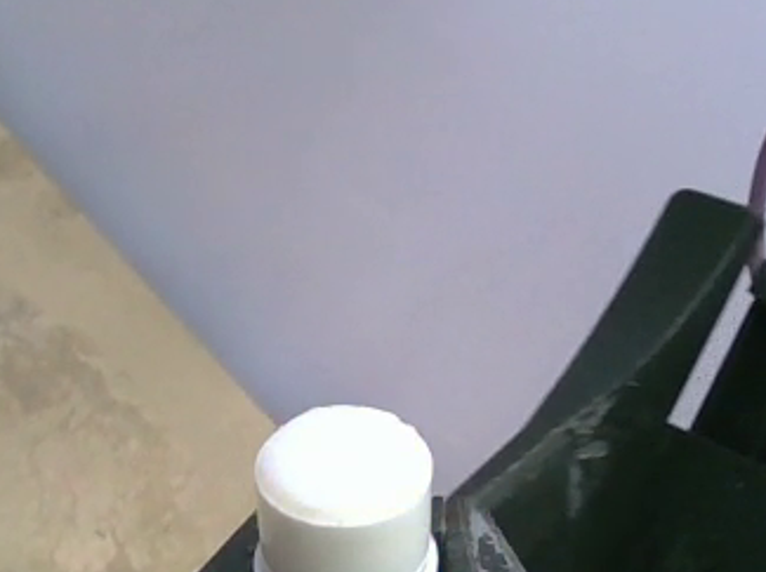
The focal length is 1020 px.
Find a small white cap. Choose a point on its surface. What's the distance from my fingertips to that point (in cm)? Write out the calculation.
Where the fingertips would meet: at (375, 514), depth ≈ 14.8 cm
Small white cap: at (342, 467), depth ≈ 10.1 cm
Ahead = object depth − fingertip depth = 10.1 − 14.8 = -4.7 cm
Right of the fingertips ≈ -0.1 cm
Down from the fingertips ≈ -1.2 cm
Distance = √(ahead² + right² + down²) = √((-4.7)² + (-0.1)² + (-1.2)²) = 4.9 cm
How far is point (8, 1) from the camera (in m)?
0.766
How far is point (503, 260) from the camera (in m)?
0.719
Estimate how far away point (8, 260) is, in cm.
66.1
